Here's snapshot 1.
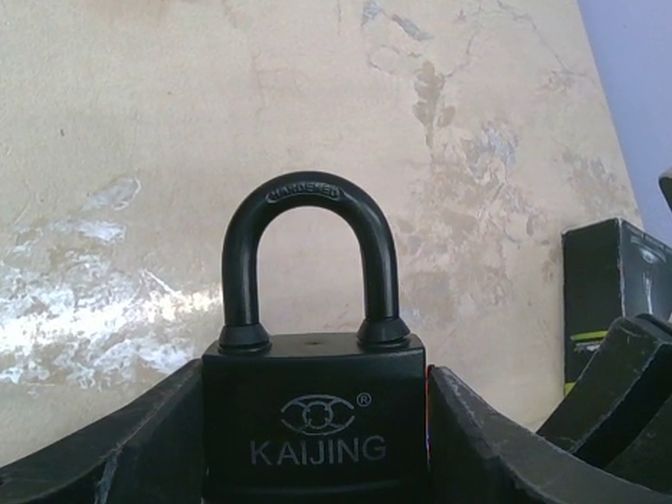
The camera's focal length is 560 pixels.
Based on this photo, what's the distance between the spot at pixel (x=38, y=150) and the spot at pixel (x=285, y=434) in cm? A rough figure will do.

21

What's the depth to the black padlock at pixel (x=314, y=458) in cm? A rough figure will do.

12

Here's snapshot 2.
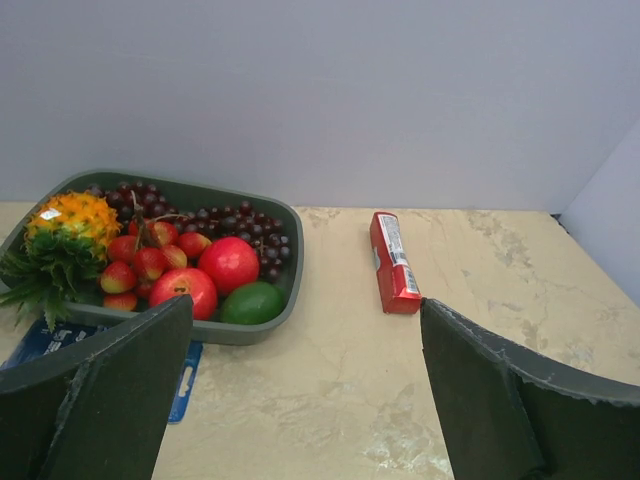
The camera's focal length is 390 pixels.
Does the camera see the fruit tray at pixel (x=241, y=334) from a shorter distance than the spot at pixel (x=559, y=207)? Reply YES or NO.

YES

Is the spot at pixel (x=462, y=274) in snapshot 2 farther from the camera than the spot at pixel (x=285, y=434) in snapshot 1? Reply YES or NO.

YES

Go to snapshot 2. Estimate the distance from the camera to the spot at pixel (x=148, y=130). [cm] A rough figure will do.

57

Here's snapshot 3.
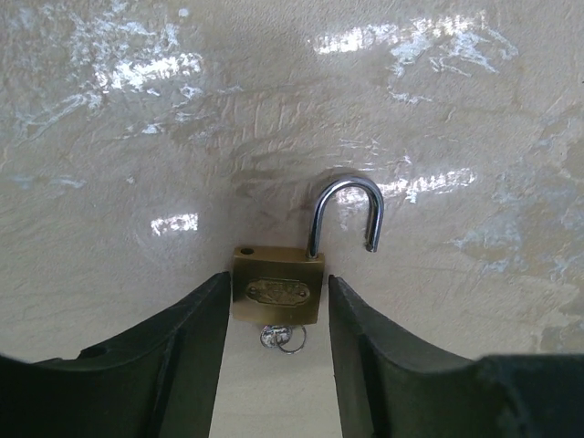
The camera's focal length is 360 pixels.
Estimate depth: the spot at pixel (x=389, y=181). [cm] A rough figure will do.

14

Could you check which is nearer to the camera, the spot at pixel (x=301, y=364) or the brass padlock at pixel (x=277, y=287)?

brass padlock at pixel (x=277, y=287)

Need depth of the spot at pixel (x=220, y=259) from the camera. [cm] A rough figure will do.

15

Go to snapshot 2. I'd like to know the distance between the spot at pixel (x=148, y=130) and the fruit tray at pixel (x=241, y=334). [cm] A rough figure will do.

34

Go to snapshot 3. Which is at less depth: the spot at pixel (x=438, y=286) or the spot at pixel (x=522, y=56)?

spot at pixel (x=522, y=56)

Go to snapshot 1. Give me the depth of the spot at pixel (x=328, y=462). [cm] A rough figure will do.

12

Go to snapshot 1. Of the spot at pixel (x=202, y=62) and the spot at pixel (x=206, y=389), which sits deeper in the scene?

spot at pixel (x=202, y=62)

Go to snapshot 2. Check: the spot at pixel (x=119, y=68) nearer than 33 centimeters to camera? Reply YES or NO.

NO

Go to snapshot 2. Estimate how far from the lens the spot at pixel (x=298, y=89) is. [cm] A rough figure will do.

58

